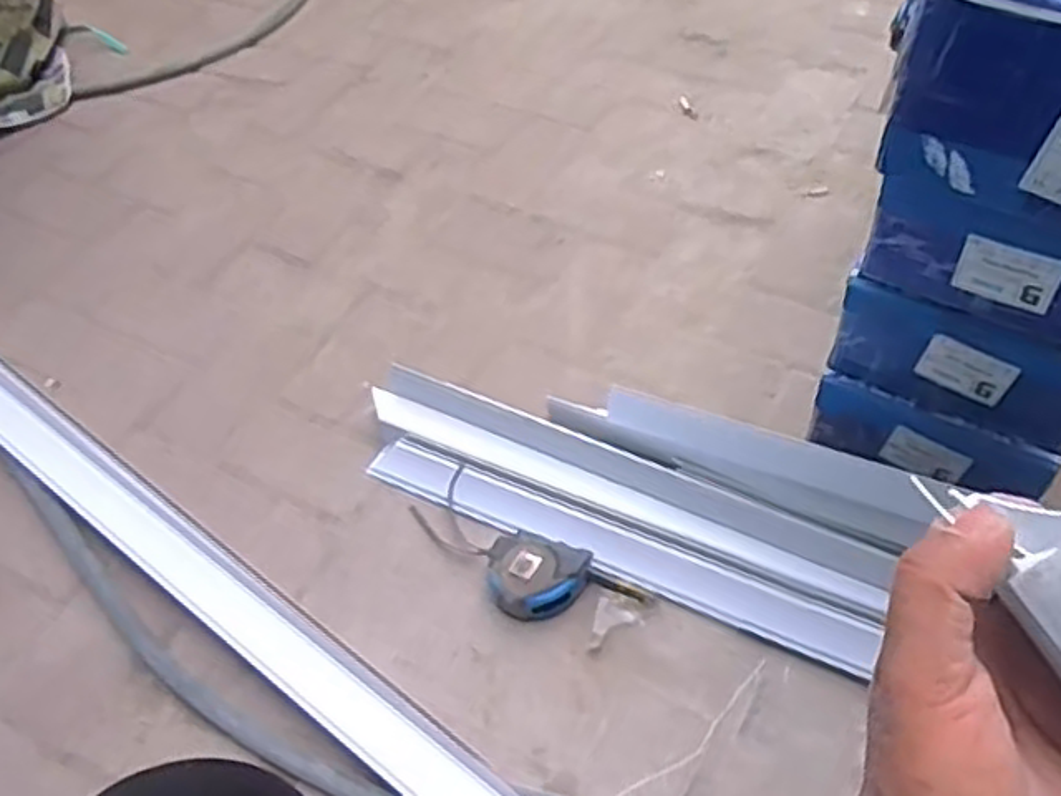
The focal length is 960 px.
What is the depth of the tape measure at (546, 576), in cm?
92.6
